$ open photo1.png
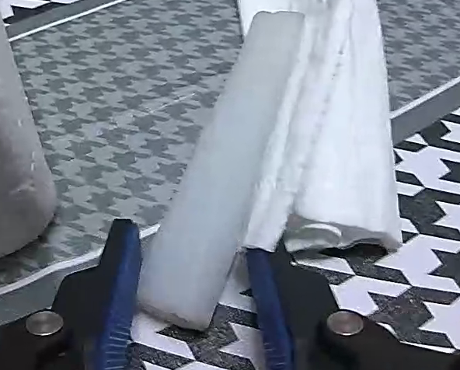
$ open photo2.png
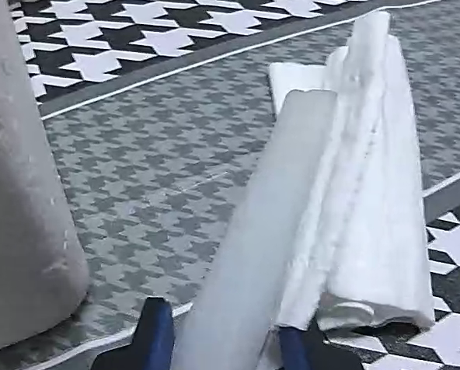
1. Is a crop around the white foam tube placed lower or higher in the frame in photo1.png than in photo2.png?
higher
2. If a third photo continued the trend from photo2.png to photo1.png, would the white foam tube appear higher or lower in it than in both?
higher
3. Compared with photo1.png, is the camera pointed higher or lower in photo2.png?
higher
